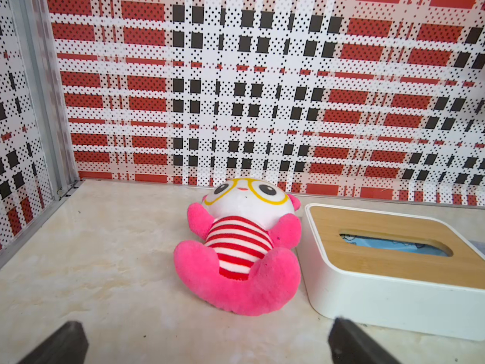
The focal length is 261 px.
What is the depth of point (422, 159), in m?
0.53
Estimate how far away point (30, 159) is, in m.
0.46
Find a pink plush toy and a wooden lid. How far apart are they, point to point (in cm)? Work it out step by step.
Pink plush toy: at (236, 254), depth: about 25.2 cm
Wooden lid: at (402, 274), depth: about 24.8 cm
Gap in the image plane: about 15.8 cm
Depth gap = 25.2 - 24.8 = 0.4 cm
Straight-line distance = sqrt(gap in the image plane^2 + depth gap^2) = sqrt(15.8^2 + 0.4^2) = 15.8 cm
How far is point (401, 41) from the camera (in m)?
0.43
